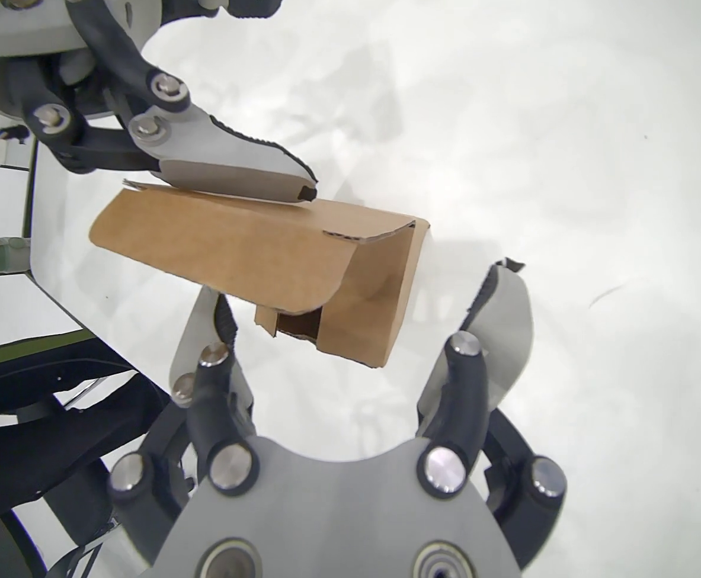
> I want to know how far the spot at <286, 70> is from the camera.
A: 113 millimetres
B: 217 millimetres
B
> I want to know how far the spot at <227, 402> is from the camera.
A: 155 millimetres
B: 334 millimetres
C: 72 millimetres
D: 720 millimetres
C
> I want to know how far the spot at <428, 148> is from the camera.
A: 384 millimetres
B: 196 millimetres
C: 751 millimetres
B
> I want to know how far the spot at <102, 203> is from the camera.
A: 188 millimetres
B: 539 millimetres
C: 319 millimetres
C
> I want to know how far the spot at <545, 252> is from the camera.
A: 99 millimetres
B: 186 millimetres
B
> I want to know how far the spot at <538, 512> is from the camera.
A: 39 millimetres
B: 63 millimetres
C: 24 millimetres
B
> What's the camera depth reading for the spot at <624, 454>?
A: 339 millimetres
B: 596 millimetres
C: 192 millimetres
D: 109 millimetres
C
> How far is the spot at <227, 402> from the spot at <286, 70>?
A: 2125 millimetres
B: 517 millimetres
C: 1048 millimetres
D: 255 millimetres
D
